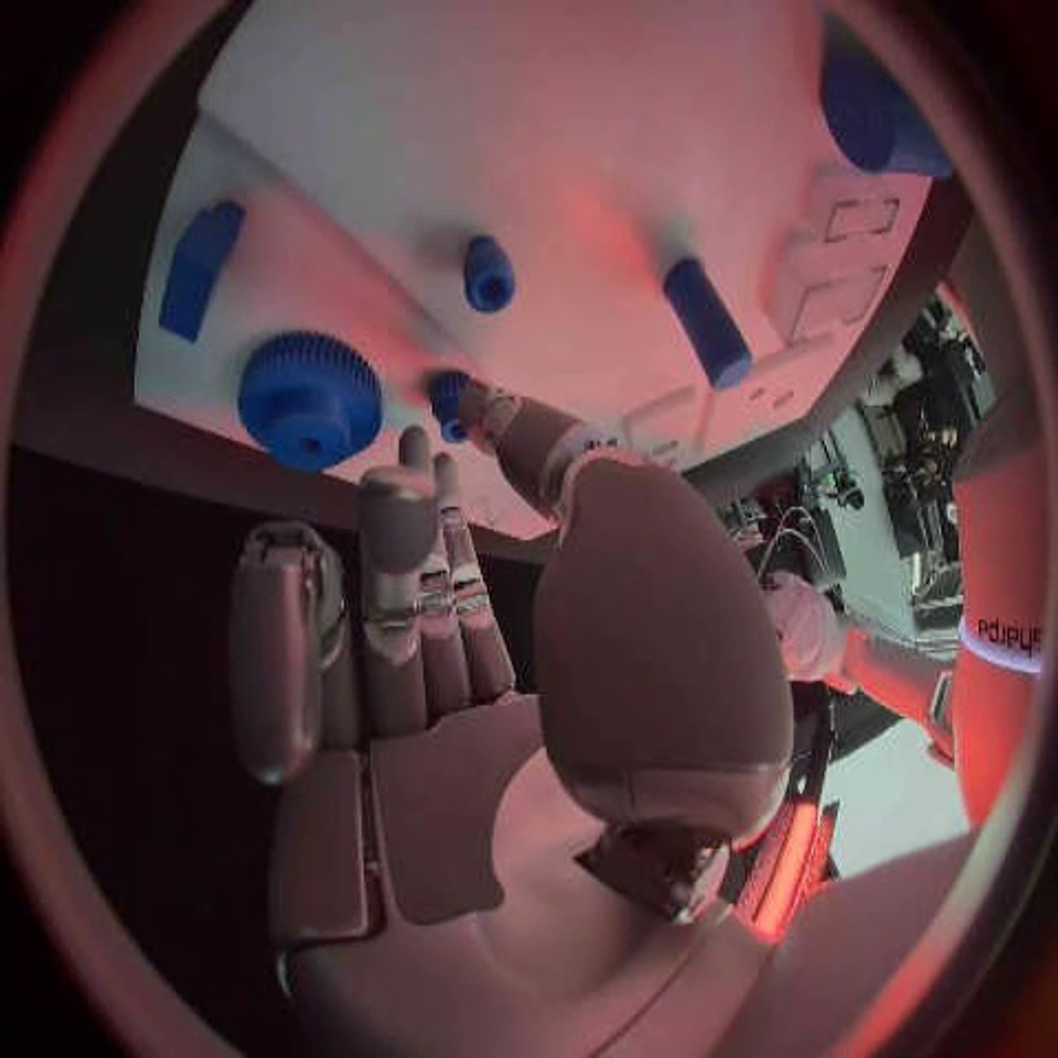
How far away does the toothed blue gear sit from the point where this was shot?
Approx. 8.9 centimetres.

How long is the short blue peg in actual size?
Approx. 1.8 centimetres.

What's the depth to the longer blue pin?
Approx. 7.6 centimetres.

How far is the short blue peg from the toothed blue gear?
Approx. 7.5 centimetres.

